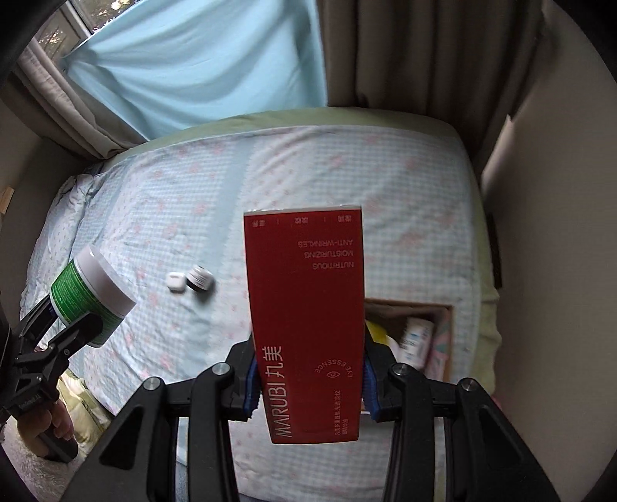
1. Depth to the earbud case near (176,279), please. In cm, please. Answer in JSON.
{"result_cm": 51.6}
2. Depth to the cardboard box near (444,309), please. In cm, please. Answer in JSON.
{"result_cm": 32.6}
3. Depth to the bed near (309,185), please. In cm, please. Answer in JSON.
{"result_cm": 53.4}
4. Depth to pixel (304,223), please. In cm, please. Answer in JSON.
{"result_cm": 7.5}
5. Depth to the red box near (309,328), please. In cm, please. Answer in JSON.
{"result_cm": 7.8}
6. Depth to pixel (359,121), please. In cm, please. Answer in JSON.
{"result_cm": 56.7}
